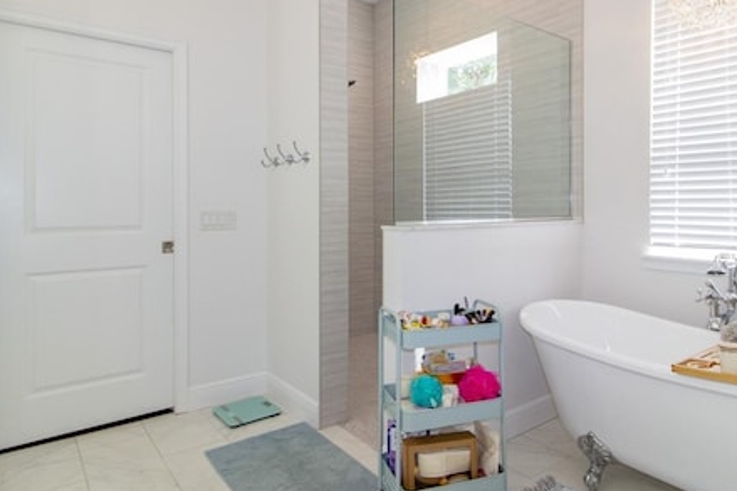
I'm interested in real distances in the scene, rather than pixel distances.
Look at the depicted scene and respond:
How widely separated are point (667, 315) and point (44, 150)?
129 inches

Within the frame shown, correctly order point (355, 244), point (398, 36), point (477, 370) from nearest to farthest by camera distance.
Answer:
point (477, 370), point (398, 36), point (355, 244)

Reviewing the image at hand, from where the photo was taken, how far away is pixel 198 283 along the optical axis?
2844 mm

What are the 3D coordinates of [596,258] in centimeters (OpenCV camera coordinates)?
(135, 7, 280)

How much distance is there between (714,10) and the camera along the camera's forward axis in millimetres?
1929

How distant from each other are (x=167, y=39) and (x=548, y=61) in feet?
7.21

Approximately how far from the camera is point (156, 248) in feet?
8.96

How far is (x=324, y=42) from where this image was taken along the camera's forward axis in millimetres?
2459

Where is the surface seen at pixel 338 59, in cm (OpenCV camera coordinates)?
(-16, -99, 250)

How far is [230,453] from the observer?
93.8 inches

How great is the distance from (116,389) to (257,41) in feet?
7.02

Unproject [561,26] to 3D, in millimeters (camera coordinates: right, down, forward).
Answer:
(1204, -1368, 2863)

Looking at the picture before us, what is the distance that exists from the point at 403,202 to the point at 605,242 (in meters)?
1.25

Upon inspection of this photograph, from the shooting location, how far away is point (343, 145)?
2541mm

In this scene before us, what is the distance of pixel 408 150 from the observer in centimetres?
249

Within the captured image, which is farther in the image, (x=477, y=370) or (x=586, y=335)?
(x=586, y=335)

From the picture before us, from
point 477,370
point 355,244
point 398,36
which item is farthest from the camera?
point 355,244

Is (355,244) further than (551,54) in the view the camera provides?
Yes

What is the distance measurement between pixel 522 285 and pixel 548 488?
939mm

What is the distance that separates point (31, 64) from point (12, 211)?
2.32 ft

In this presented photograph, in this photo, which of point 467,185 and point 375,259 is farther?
point 375,259

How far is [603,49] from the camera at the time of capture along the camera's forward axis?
2.66m

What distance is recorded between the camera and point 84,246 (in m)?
2.53
